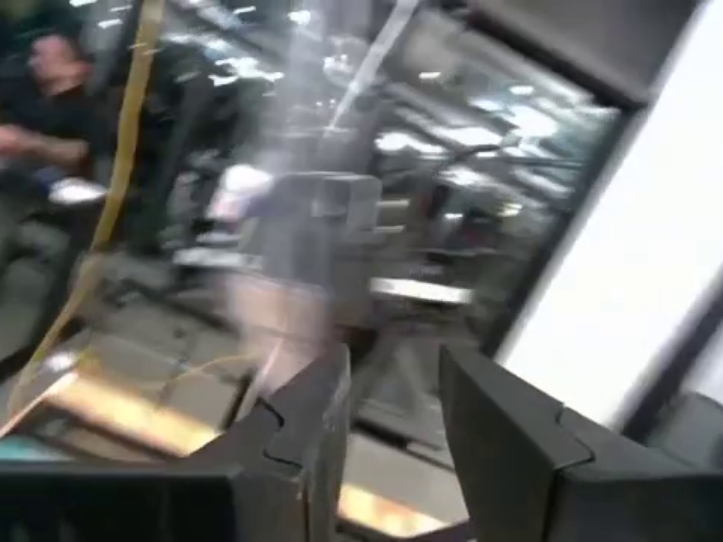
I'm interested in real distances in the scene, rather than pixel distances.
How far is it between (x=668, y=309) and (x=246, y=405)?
2.854 m

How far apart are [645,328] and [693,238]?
0.583 m

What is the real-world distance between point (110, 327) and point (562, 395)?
108.73 inches

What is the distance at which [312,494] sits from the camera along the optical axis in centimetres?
6.2

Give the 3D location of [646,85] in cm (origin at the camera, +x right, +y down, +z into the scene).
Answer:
(164.4, -107.5, 288.4)

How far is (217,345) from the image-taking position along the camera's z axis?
111.08 inches

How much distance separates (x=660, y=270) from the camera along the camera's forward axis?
2.949 metres

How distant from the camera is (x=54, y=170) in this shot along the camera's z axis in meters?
1.801

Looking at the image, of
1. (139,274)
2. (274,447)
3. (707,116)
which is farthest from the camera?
(707,116)

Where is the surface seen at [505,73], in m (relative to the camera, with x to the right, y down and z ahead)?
(0.975, -1.350, 3.372)

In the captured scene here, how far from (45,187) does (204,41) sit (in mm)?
1737

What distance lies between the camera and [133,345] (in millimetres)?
2421

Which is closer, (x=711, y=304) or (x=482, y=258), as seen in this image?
(x=711, y=304)

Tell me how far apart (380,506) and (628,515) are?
34.36 inches

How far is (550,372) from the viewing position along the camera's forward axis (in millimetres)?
3252

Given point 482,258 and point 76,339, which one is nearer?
point 76,339

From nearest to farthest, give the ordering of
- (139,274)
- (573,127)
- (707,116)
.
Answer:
1. (139,274)
2. (707,116)
3. (573,127)

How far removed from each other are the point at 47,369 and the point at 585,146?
3.370m

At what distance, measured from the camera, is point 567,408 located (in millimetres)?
72

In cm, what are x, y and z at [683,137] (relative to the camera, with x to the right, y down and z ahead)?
(183.3, -76.2, 285.8)

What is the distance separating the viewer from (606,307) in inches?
121.93

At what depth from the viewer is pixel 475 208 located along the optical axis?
11.694 ft

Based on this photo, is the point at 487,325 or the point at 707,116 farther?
the point at 487,325
